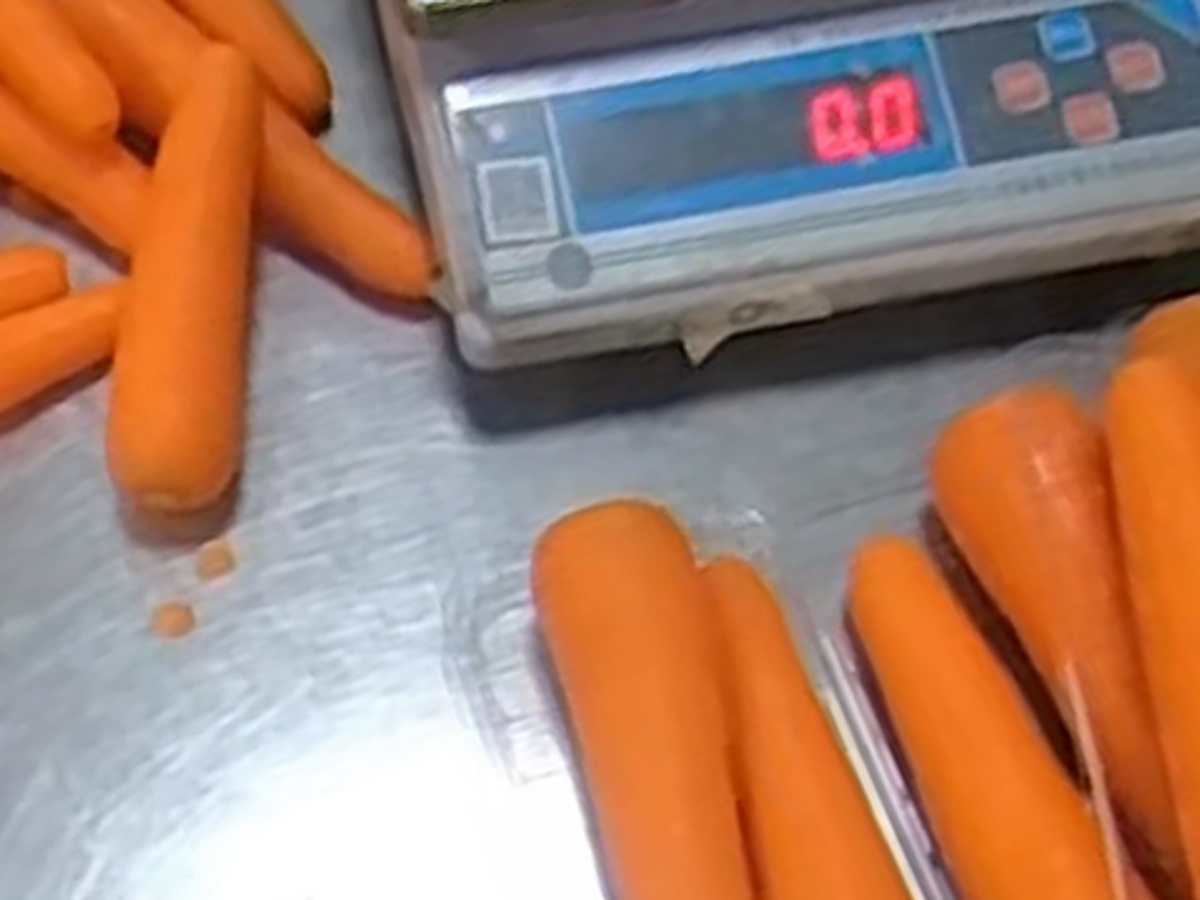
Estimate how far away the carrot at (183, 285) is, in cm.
64.4
